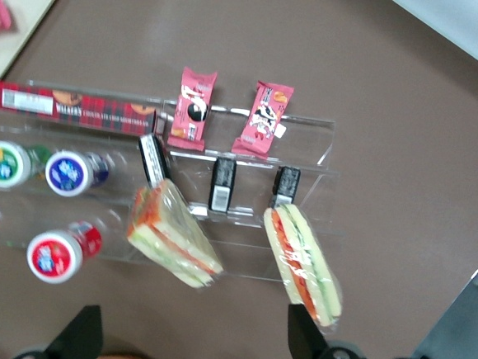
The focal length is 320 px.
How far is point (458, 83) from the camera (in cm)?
53.9
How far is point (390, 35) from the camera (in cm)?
53.2
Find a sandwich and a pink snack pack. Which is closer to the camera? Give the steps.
Sandwich: pixel (306, 276), depth: about 34.7 cm
Pink snack pack: pixel (196, 86), depth: about 48.2 cm
Comparison: 34.7 < 48.2
Closer: sandwich
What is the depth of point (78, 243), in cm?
36.4
